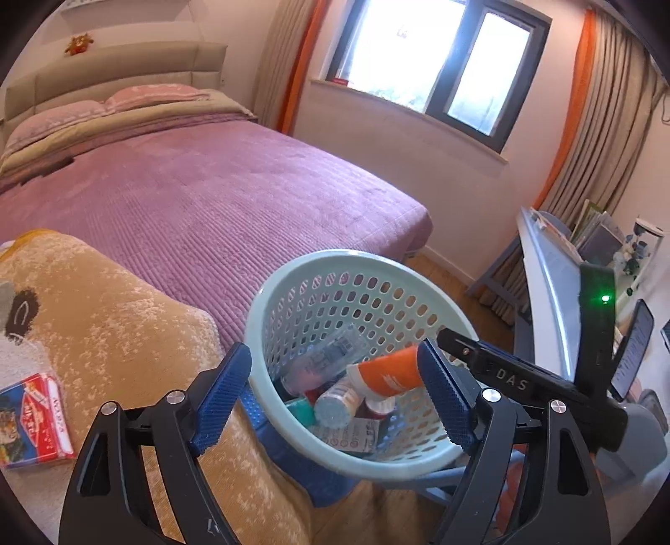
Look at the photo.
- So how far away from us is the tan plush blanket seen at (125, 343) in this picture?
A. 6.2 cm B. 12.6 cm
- B.
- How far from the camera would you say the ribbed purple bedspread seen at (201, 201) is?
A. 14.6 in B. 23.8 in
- B.
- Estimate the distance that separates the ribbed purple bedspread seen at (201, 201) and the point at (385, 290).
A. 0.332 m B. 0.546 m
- B.
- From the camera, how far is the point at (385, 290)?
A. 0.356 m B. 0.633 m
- A.
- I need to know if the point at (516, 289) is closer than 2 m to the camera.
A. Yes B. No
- A.
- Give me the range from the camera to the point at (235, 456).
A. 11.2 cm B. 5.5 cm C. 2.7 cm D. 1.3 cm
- A.
